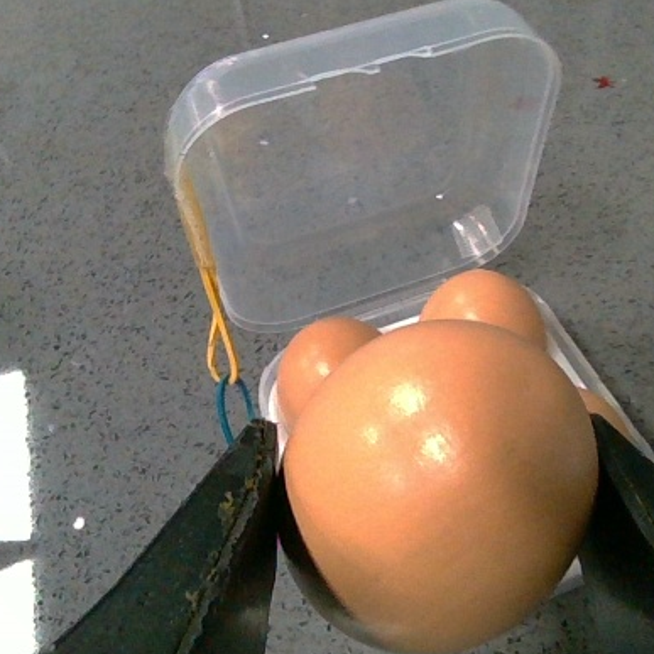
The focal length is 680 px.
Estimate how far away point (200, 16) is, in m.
0.506
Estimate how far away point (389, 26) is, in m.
0.157
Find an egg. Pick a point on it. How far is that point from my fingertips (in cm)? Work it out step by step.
Where the fingertips would meet: pixel (408, 439), depth ≈ 10.0 cm
Egg: pixel (443, 467), depth ≈ 7.5 cm
Ahead = object depth - fingertip depth = 7.5 - 10.0 = -2.5 cm
Right of the fingertips ≈ 0.2 cm
Down from the fingertips ≈ -0.2 cm
Distance = √(ahead² + right² + down²) = √((-2.5)² + 0.2² + (-0.2)²) = 2.5 cm
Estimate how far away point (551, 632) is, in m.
0.195
